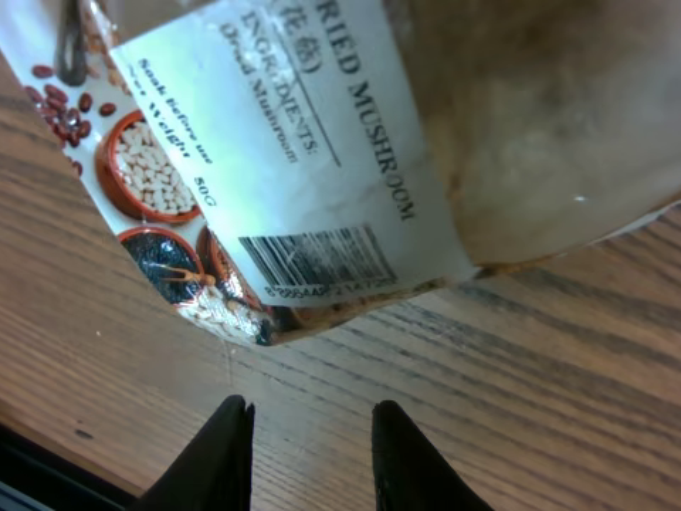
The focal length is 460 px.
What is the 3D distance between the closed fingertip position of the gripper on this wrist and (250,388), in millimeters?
60

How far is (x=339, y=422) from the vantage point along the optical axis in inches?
5.73

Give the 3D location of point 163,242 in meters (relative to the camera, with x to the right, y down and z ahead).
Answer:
(-0.034, -0.003, 0.087)

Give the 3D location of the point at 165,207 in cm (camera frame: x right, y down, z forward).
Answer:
(-3.2, -0.9, 8.3)

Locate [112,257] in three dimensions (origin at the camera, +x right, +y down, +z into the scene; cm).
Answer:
(-6.8, 0.1, 13.5)

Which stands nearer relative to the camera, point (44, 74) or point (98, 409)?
point (44, 74)

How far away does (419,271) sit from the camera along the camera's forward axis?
69 millimetres

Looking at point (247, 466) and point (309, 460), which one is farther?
point (309, 460)

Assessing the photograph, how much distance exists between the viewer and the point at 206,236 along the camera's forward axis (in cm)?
8.8

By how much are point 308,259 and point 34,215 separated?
10.8cm

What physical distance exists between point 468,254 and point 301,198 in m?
0.025

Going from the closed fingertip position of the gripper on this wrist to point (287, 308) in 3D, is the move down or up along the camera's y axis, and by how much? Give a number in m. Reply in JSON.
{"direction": "up", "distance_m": 0.025}

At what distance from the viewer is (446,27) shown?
1.87 inches

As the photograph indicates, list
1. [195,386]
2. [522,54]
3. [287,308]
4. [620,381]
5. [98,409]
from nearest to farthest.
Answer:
[522,54] → [287,308] → [620,381] → [195,386] → [98,409]

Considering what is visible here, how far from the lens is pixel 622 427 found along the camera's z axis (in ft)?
0.395

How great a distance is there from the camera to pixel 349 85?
0.165 feet

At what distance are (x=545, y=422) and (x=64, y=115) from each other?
131 millimetres

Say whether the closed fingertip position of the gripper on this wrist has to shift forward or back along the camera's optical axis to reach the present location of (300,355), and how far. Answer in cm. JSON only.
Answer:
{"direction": "forward", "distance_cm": 4.1}

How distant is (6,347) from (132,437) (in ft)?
0.196

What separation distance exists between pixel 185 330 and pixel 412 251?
0.326ft

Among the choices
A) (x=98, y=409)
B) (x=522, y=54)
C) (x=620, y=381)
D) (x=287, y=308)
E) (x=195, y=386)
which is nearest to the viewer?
(x=522, y=54)

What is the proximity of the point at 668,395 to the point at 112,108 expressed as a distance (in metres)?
0.135

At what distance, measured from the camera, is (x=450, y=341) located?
120 mm

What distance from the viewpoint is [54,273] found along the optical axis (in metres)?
0.144

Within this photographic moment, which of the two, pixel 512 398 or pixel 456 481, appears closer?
pixel 456 481

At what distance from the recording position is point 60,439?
19.6cm

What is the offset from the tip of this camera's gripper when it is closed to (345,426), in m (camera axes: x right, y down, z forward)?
(0.005, 0.020, 0.051)
